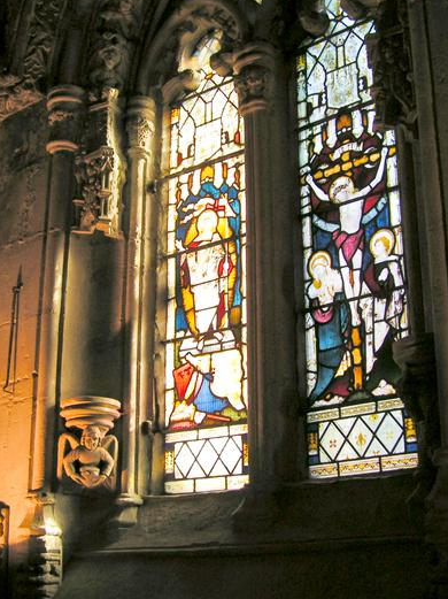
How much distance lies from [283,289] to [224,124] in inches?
51.6

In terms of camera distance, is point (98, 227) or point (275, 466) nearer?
point (275, 466)

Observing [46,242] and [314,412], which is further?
[46,242]

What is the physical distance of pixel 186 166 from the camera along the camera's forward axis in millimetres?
6085

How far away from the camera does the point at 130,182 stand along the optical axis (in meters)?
6.04

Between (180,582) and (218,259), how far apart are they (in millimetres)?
1832

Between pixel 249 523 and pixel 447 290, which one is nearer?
pixel 447 290

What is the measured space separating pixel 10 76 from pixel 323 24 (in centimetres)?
209

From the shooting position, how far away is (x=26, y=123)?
6.40m

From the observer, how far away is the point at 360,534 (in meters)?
4.36

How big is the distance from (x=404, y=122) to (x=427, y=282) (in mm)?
737

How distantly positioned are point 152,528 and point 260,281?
1.42 m

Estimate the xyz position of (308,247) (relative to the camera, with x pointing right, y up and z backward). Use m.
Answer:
(0.45, 0.28, -5.28)

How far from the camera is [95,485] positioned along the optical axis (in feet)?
17.9

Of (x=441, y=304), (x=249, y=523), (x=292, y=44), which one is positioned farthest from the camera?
(x=292, y=44)

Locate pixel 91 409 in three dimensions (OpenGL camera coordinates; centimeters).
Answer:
(-73, -61, -547)

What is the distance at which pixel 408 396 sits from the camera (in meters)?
4.06

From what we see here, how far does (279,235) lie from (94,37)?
6.70ft

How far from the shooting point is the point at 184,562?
16.0 ft

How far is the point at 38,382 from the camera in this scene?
5.63m

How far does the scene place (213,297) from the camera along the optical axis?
5.65m

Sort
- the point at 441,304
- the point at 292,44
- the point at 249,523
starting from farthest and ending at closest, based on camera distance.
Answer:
the point at 292,44 > the point at 249,523 > the point at 441,304

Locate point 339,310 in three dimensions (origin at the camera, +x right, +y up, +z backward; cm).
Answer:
(58, -6, -502)
